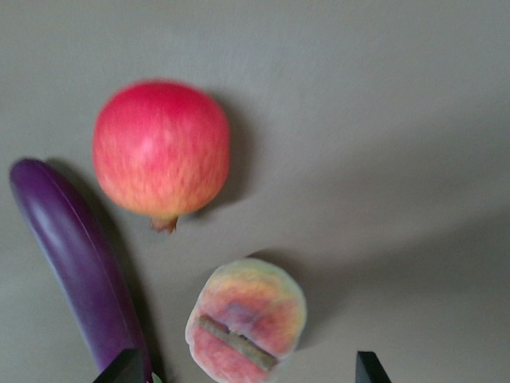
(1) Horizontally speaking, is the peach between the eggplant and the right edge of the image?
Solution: yes
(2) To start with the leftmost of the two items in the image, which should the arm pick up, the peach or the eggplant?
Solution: the eggplant
